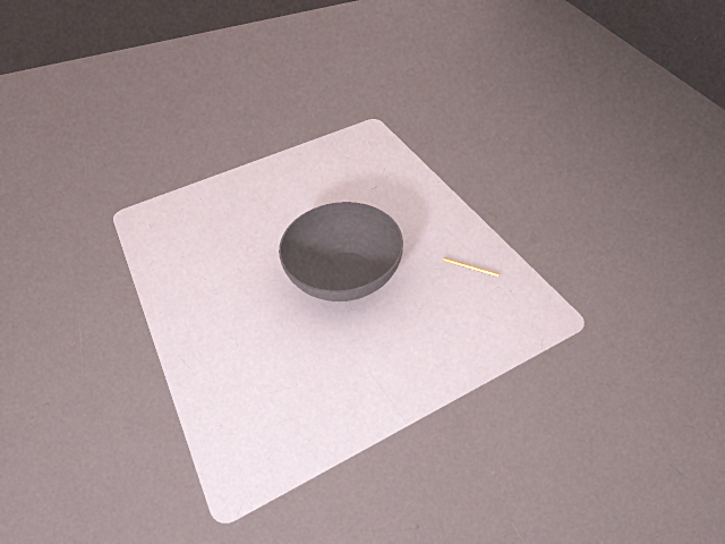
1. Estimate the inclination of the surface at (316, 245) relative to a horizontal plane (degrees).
Approximately 41 deg
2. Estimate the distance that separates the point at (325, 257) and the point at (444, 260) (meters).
Approximately 0.14 m
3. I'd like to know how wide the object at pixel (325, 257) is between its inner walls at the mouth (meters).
Approximately 0.14 m
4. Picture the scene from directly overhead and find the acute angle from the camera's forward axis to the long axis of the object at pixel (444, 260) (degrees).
Approximately 60 deg
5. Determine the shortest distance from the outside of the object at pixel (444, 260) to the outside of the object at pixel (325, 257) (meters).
Approximately 0.06 m
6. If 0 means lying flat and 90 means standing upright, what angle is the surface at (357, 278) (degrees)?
Approximately 0 deg
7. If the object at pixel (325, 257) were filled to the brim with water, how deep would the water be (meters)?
Approximately 0.05 m
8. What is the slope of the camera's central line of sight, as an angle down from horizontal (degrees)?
Approximately 49 deg
